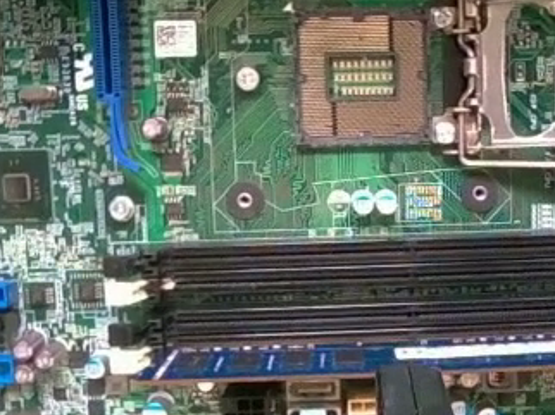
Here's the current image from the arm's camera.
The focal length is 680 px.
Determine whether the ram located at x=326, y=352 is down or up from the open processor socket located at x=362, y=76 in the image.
down
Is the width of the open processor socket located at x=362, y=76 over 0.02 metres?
yes
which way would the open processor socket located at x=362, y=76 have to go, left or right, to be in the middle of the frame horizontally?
left
